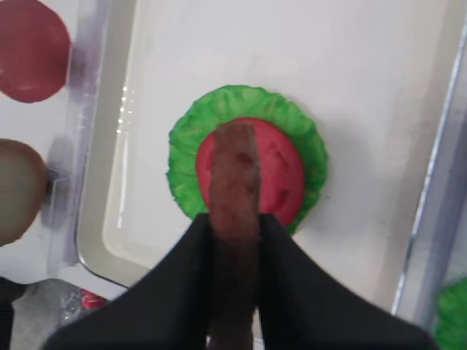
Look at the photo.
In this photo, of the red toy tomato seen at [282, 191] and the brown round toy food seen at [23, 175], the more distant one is the brown round toy food.
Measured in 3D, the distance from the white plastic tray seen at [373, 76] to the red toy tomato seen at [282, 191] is 10.3 centimetres.
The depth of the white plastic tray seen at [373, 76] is 24.9 centimetres.
